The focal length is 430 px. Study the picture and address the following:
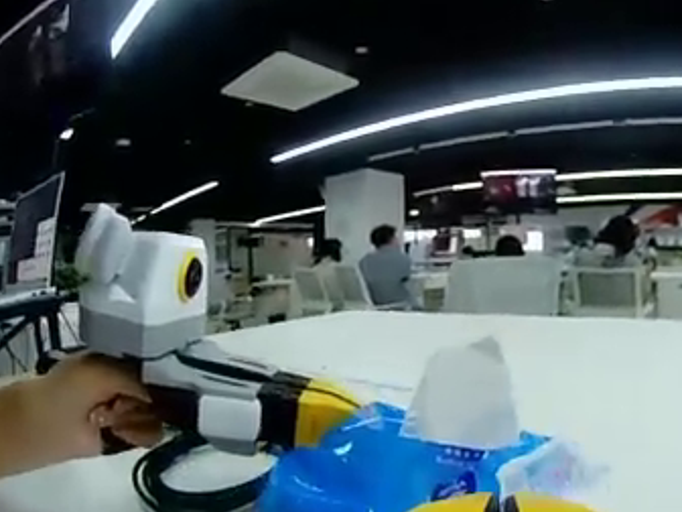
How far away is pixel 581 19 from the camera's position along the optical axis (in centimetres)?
273.0

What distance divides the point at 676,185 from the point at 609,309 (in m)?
3.453

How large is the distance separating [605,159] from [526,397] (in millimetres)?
5465

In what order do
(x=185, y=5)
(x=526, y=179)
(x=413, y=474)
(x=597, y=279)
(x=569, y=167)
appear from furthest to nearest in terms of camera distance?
(x=569, y=167) > (x=526, y=179) > (x=185, y=5) > (x=597, y=279) > (x=413, y=474)

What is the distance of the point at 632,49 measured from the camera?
294.8 cm

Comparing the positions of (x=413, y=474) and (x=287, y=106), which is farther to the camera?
(x=287, y=106)

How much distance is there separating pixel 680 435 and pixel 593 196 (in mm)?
5325

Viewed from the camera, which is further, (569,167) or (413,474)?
(569,167)

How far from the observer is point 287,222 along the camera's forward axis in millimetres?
5676

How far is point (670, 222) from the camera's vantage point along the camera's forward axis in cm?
425.1

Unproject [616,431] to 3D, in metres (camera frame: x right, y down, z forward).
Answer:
(0.213, 0.142, 0.272)

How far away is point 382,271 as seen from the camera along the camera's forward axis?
344.0cm

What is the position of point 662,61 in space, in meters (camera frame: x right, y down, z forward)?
(2.830, -2.019, 2.985)

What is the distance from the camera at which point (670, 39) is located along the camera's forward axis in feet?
8.552

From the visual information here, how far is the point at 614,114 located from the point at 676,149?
40.51 inches

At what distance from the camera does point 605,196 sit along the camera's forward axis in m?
4.578

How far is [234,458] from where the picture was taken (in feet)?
1.059

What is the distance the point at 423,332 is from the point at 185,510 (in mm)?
692

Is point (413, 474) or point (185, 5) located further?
point (185, 5)

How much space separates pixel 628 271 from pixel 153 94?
4.552 metres

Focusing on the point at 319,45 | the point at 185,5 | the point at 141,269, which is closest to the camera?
the point at 141,269

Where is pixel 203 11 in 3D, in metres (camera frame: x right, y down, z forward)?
(-1.219, -1.835, 2.850)

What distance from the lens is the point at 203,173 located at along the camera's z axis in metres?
5.735
